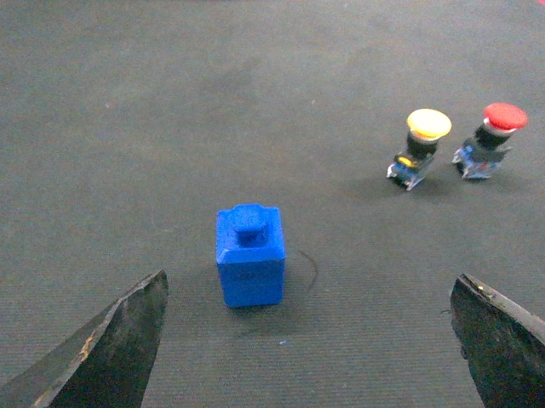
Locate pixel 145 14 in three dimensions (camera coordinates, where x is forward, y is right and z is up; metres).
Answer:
(0.717, -0.280, 0.418)

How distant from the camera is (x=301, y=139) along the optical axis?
429 mm

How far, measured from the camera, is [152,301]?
0.10 meters

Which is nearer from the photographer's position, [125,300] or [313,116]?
[125,300]

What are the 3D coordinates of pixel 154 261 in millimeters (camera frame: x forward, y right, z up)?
(302, -109, -43)

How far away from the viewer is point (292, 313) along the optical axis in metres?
0.27

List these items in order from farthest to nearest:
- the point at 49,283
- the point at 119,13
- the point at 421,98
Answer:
the point at 119,13 > the point at 421,98 > the point at 49,283

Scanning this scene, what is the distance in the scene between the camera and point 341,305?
27.8 cm

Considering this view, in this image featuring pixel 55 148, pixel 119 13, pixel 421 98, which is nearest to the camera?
pixel 55 148

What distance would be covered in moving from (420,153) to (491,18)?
0.68 m

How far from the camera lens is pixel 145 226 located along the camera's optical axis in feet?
1.08

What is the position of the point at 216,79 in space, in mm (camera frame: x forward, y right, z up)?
(533, -97, 207)

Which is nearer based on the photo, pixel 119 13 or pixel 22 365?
pixel 22 365

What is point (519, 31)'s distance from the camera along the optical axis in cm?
72.6

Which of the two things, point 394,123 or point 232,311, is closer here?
point 232,311

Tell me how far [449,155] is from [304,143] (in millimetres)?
175

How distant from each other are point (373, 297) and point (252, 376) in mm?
115

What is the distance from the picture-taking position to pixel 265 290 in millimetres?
257

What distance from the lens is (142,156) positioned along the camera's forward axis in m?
0.40

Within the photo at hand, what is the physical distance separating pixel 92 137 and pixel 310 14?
1.854ft

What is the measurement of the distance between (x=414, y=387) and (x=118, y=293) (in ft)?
0.77

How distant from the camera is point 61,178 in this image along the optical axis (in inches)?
14.52

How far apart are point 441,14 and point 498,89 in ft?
1.17
